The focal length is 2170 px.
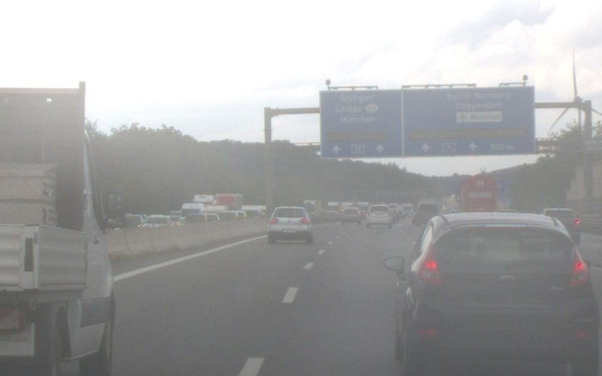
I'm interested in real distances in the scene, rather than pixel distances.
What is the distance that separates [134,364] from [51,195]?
6016 millimetres

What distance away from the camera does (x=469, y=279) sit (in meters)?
16.8

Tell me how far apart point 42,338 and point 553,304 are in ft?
15.8

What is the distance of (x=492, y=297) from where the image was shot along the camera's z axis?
16.7 metres

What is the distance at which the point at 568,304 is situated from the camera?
16769 mm

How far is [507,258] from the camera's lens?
1676 cm

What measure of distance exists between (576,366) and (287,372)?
3781mm

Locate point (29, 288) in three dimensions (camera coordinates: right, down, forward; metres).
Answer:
(-1.53, 0.56, 12.20)

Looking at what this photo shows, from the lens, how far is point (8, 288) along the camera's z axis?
1181cm

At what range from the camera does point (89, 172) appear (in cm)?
1636

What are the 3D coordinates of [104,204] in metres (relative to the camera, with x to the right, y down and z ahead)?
(-1.48, 0.12, 16.43)

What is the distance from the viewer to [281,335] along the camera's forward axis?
995 inches

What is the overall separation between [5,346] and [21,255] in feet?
1.78

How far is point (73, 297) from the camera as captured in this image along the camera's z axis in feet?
47.3

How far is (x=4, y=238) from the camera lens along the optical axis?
38.7ft

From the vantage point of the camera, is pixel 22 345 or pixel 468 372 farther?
pixel 468 372

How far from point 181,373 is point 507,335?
4.02 m

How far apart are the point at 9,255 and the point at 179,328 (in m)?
14.6

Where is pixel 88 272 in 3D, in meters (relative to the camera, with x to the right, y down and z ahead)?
(-1.53, 0.61, 15.65)
